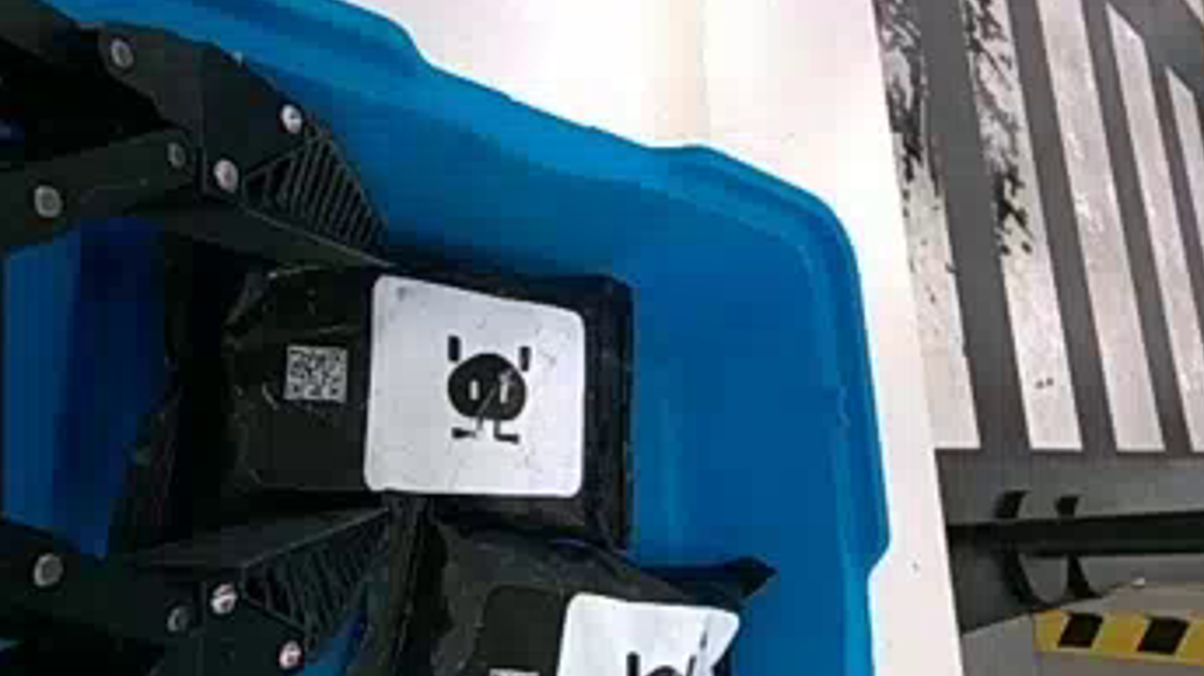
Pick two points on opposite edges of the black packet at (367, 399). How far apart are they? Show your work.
True size ≈ 12.2 cm
Edge pixels: (168, 395), (626, 405)
Apparent size = sqrt((626 - 168)^2 + (405 - 395)^2) = 458 px
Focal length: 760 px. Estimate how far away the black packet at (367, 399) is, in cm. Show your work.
Depth = focal length * true size / apparent size = 760 * 12.2 / 458 = 20.2 cm
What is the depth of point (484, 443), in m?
0.20
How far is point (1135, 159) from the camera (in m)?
3.57
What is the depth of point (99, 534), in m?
0.17
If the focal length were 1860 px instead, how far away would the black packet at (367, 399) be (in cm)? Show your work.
Depth = focal length * true size / apparent size = 1860 * 12.2 / 458 = 49.5 cm
